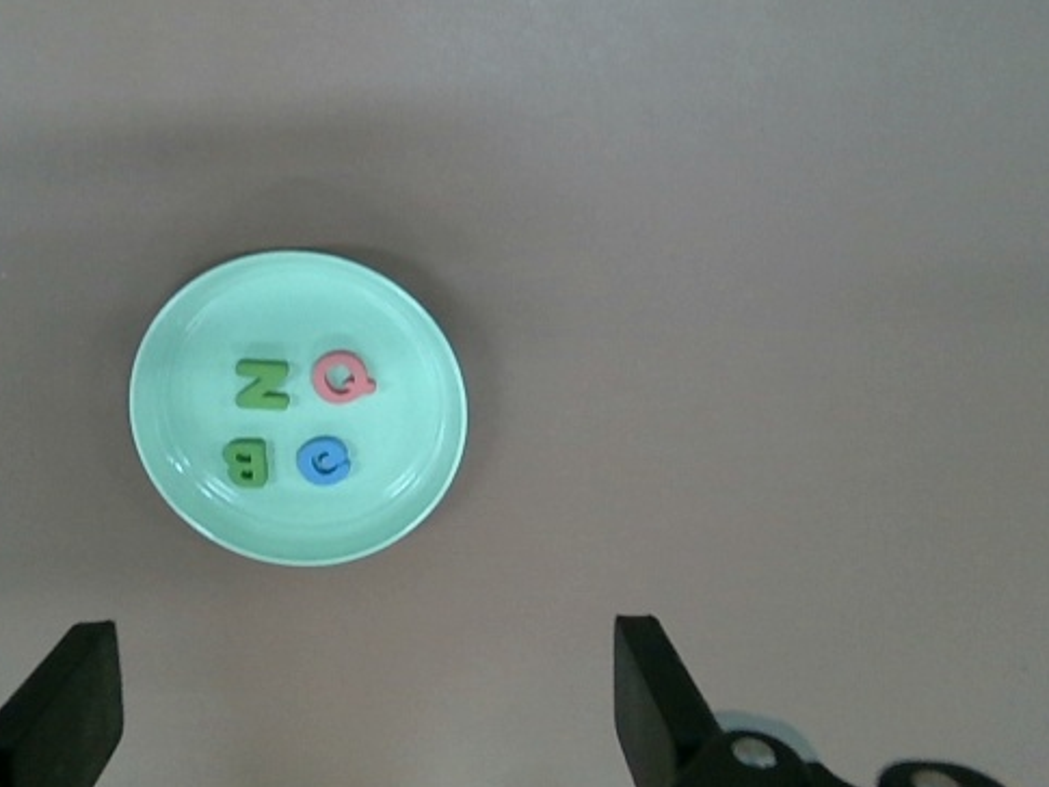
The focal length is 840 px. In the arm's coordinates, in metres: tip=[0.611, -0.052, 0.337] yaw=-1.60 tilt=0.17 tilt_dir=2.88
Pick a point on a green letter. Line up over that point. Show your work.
Green letter: at (260, 394)
Going straight down, the gripper lands at: (419, 269)
Offset right in the image ≈ -0.097 m
Offset up in the image ≈ -0.075 m
Image right, in the arm's axes = (cos(yaw), sin(yaw)) = (cos(-1.60), sin(-1.60)) = (-0.029, -1.000)
Image up, in the arm's axes = (-sin(yaw), cos(yaw)) = (1.000, -0.029)
Move = offset right × image right + offset up × image up = -0.097 × (-0.029, -1.000) + (-0.075) × (1.000, -0.029) = (-0.072, 0.099) m
New position = tip + move = (0.611, -0.052) + (-0.072, 0.099) = (0.539, 0.047) m
Distance to move = √((-0.072)² + 0.099²) = 0.122 m
Lined up before moving (within 0.02 m)? 0.122 ≥ 0.02, so no
